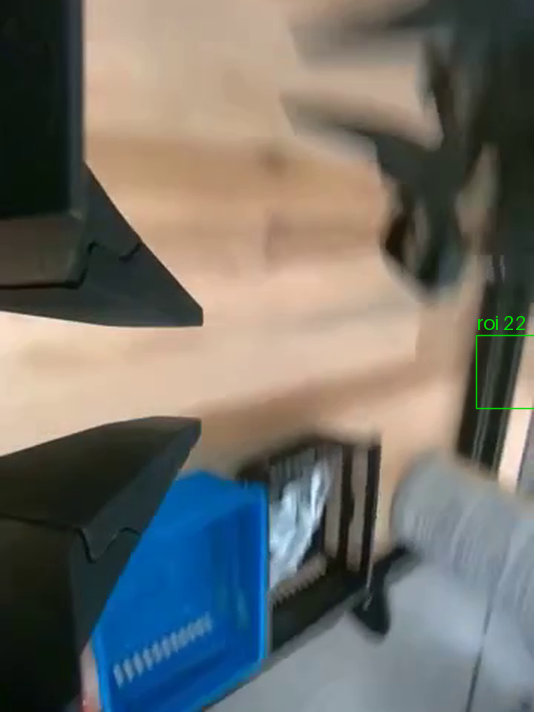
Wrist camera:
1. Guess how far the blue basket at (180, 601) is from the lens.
In camera coordinates, the blue basket at (180, 601) has a depth of 37.5 cm.
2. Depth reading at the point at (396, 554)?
In camera coordinates, the point at (396, 554) has a depth of 53.9 cm.
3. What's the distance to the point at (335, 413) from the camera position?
Along the camera's viewing axis, the point at (335, 413) is 42.7 cm out.
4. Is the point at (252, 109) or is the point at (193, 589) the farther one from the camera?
Out of the point at (252, 109) and the point at (193, 589), the one further from the camera is the point at (193, 589).
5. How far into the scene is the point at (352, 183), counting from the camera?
The distance from the camera to the point at (352, 183) comes out to 35.6 cm.
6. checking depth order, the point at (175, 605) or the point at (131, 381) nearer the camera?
Looking at the point at (175, 605) and the point at (131, 381), the camera sits closer to the point at (131, 381).
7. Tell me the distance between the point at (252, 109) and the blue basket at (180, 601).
A straight line from the point at (252, 109) to the blue basket at (180, 601) would be 35.4 cm long.
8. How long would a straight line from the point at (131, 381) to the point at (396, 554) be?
Measured in 3D, the distance from the point at (131, 381) to the point at (396, 554) is 38.6 cm.
